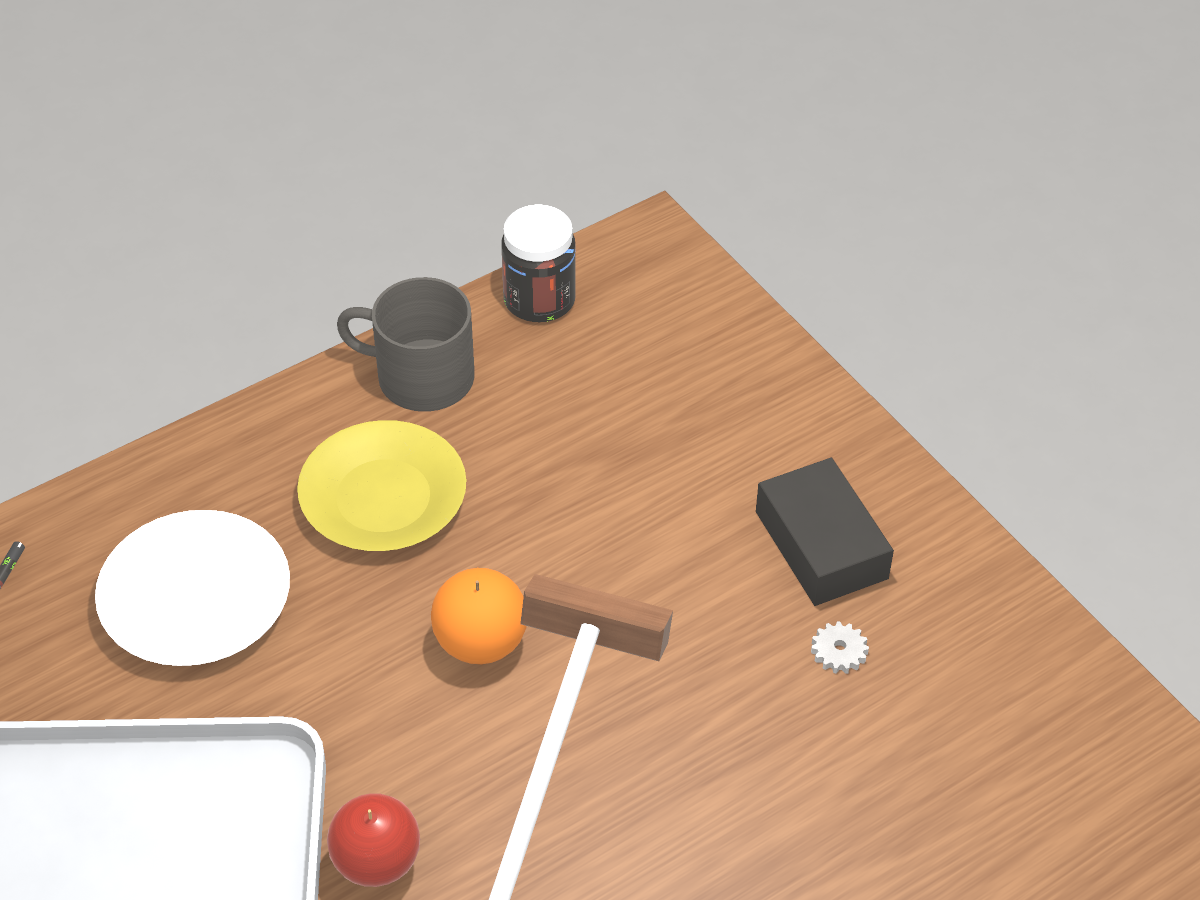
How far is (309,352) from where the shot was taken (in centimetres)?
326.4

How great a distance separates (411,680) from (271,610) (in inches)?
5.14

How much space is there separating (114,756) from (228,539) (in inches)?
8.61

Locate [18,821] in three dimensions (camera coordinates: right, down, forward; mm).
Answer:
(-444, 284, 1677)

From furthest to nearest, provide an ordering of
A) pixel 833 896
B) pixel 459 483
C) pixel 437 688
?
pixel 459 483
pixel 437 688
pixel 833 896

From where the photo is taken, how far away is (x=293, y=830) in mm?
1674

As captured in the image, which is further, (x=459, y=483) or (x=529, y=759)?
(x=459, y=483)

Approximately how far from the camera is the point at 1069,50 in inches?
146.36

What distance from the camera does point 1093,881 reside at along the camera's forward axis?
165.3cm

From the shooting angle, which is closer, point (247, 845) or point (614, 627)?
point (614, 627)

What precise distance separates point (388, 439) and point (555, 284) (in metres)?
0.21

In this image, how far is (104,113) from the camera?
360.1 centimetres

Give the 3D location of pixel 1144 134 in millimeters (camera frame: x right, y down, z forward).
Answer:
(888, -515, 3583)

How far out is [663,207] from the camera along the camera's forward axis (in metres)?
2.12

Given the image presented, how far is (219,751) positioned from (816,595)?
0.50 meters

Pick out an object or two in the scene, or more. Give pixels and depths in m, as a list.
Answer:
- gear [837,656]: 1.774 m
- mug [418,325]: 1.984 m

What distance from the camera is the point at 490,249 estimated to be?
340.4 centimetres

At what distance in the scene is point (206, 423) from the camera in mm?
1939
